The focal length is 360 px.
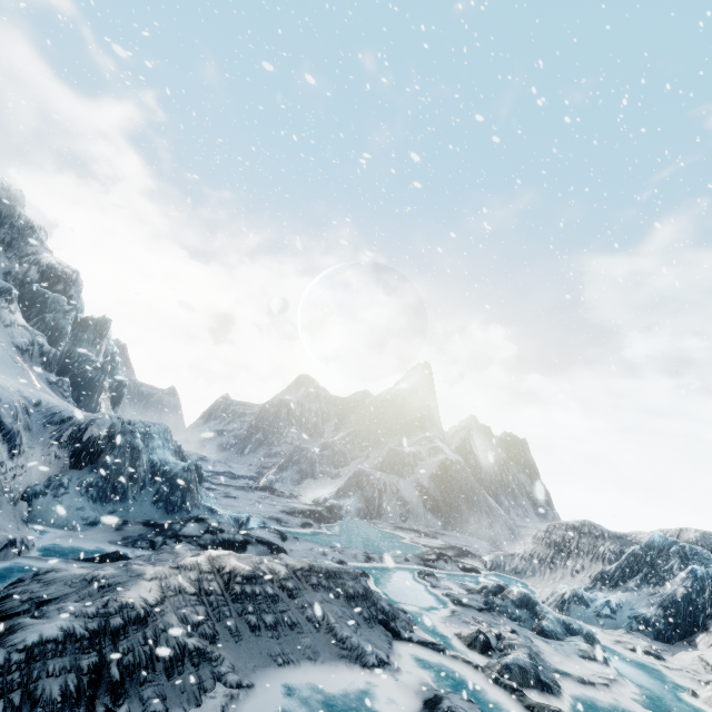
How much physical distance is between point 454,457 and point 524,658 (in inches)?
1868

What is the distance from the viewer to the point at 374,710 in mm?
8078

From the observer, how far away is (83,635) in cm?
638

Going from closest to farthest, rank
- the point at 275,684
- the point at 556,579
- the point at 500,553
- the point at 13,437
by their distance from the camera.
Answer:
the point at 275,684 < the point at 13,437 < the point at 556,579 < the point at 500,553

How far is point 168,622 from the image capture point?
791 centimetres

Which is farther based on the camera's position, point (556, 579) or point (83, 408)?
point (83, 408)

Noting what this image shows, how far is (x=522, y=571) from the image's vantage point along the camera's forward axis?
27.5 metres

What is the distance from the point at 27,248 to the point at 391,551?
144 feet

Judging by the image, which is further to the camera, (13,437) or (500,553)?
(500,553)

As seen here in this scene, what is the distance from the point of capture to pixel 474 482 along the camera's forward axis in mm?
55375

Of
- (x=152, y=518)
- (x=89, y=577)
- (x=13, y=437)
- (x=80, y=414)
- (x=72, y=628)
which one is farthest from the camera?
(x=80, y=414)

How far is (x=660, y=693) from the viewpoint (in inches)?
497

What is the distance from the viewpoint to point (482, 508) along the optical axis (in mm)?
51250

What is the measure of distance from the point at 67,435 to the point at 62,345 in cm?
1776

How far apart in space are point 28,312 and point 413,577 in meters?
37.0

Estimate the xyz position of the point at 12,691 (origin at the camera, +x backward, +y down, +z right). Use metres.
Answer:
(-5.22, 4.92, -5.03)

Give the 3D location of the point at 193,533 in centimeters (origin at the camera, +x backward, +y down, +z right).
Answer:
(-1662, 829, -761)

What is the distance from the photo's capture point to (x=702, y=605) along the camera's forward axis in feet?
60.5

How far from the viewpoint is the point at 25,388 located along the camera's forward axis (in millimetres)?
21469

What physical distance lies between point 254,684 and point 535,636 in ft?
41.2

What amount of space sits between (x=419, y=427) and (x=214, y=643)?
6302 cm

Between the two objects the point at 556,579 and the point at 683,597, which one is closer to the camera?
the point at 683,597

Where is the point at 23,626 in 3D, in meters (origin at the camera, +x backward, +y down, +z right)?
(-6.16, 4.69, -5.75)
